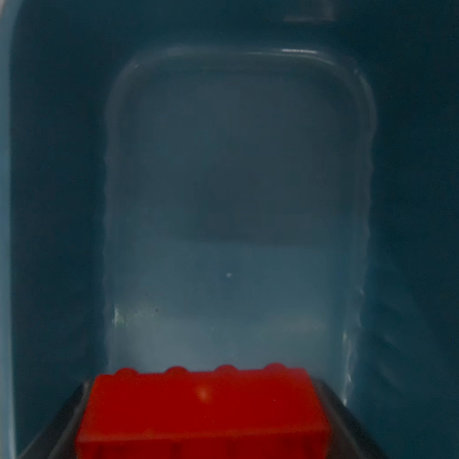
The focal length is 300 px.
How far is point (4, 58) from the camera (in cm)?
9.6
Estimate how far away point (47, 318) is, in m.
0.120
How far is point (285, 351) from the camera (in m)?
0.162
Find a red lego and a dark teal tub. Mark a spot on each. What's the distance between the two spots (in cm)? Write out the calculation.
Red lego: at (224, 430), depth ≈ 7.2 cm
Dark teal tub: at (260, 121), depth ≈ 15.3 cm
Gap in the image plane ≈ 9.8 cm
Depth gap = 15.3 − 7.2 = 8.1 cm
Straight-line distance = √(gap in the image plane² + depth gap²) = √(9.8² + 8.1²) = 12.7 cm
